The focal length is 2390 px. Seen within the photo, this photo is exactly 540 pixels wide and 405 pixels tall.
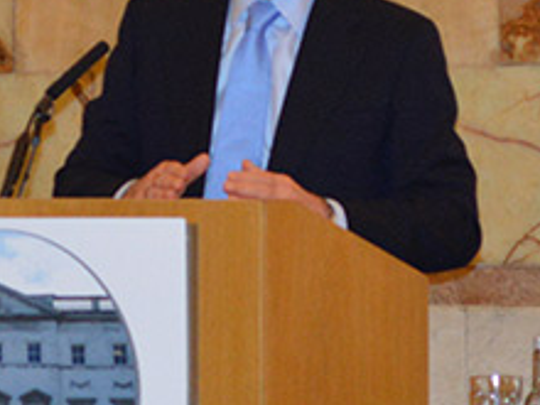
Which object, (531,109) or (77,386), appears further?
(531,109)

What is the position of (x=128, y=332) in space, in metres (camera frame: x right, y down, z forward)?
(-0.19, 0.17, 3.16)

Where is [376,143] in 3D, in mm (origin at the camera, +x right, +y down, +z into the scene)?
(181, -100, 4087)

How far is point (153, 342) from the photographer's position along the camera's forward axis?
3.15 metres

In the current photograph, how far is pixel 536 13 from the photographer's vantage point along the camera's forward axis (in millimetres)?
6803

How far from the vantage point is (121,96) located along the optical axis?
14.1 feet

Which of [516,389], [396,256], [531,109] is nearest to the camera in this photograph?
[396,256]

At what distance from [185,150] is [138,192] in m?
0.58

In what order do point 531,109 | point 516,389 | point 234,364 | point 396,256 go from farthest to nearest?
1. point 531,109
2. point 516,389
3. point 396,256
4. point 234,364

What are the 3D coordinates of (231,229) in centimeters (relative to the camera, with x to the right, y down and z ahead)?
(-5, 4, 316)

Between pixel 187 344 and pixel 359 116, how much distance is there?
3.35 ft

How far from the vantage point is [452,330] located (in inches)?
267

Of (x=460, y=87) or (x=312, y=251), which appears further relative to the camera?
(x=460, y=87)

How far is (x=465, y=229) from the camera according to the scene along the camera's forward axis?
13.0 feet

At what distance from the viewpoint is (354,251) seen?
3.50 m

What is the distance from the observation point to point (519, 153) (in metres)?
6.82

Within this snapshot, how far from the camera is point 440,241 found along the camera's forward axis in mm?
3892

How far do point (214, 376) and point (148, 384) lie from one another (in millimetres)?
89

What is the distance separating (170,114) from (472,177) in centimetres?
55

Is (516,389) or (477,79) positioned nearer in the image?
(516,389)

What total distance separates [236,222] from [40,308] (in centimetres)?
29

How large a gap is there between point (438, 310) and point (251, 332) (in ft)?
12.2

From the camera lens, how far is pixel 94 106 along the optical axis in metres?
4.34
